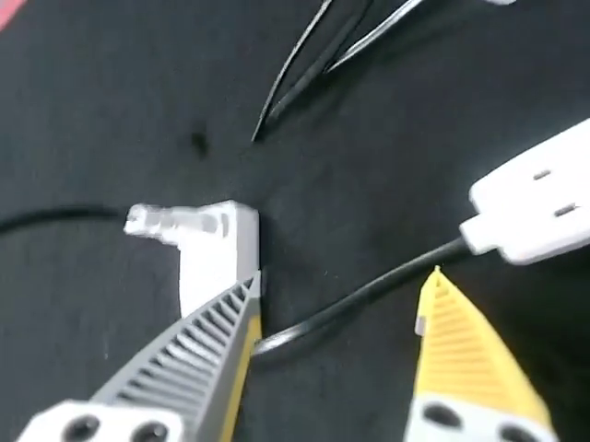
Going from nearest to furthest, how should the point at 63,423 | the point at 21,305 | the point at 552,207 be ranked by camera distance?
the point at 63,423
the point at 552,207
the point at 21,305

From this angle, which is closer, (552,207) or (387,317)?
(552,207)

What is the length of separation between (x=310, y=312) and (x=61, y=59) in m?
0.269

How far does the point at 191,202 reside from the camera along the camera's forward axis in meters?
0.210

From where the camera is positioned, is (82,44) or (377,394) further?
(82,44)

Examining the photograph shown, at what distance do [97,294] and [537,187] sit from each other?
0.694 ft

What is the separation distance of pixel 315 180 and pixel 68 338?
0.166 m

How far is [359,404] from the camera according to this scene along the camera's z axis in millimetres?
147

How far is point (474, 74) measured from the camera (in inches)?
6.07

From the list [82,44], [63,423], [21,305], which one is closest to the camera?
[63,423]

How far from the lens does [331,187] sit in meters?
0.172

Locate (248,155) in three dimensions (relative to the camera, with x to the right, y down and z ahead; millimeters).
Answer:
(-17, -29, 198)

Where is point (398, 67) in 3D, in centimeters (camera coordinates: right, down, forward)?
(4.6, -6.0, 17.0)

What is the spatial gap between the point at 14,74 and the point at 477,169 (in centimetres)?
35.6

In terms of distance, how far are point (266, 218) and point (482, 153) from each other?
89 millimetres

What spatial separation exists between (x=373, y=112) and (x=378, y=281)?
0.068 meters

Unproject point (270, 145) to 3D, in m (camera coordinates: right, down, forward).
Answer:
(-0.007, -0.033, 0.193)

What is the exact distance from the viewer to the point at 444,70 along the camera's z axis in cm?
16.0

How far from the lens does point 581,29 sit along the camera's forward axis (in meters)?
0.140

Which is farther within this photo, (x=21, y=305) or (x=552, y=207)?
(x=21, y=305)

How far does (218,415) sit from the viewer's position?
82mm

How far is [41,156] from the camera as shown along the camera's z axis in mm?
288

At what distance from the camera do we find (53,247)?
0.848ft
